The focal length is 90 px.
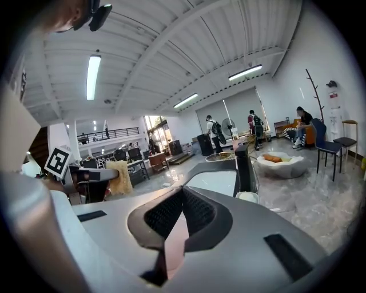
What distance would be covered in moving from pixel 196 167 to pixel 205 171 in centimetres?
13.1

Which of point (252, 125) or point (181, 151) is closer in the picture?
point (252, 125)

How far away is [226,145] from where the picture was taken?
163.87 inches

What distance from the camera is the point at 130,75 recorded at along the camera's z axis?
150.6 cm

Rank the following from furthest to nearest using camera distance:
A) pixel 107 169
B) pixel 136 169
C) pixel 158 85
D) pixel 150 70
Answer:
pixel 136 169
pixel 158 85
pixel 150 70
pixel 107 169

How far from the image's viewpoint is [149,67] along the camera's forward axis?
1.576 meters

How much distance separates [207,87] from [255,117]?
7.644ft

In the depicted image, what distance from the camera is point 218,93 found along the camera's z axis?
157.07 inches

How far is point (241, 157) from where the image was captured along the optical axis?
0.274 metres

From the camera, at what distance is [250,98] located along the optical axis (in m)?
3.233

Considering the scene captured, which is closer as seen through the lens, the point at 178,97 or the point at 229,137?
the point at 178,97

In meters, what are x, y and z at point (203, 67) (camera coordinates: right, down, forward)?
(0.598, -2.290, 2.017)

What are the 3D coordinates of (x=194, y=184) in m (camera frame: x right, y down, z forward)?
(0.075, 0.256, 0.523)

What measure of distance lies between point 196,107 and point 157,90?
2769 mm

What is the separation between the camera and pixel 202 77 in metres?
2.480

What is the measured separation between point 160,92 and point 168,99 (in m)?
0.685

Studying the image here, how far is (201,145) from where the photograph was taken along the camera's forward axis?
161.75 inches
